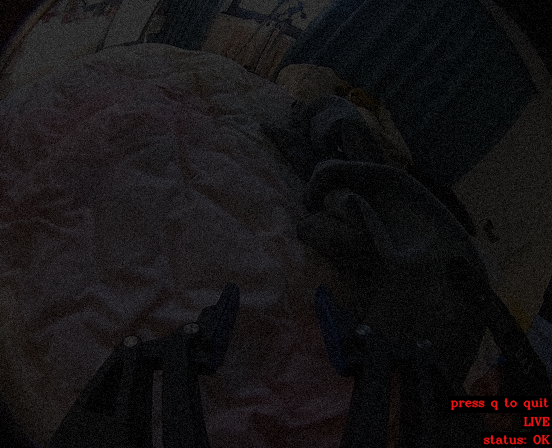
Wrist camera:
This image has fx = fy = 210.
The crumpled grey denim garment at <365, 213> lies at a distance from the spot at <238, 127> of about 0.22 meters.
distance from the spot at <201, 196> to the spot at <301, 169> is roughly 0.17 meters
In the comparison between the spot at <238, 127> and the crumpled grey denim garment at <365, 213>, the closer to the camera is the crumpled grey denim garment at <365, 213>.
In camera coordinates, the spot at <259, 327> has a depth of 0.14 meters.
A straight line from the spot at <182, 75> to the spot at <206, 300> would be 0.37 meters long.
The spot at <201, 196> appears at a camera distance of 0.18 meters.
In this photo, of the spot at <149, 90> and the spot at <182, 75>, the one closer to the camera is the spot at <149, 90>.
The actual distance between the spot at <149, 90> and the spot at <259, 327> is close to 0.33 meters.
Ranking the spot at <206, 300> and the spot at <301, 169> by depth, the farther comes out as the spot at <301, 169>.
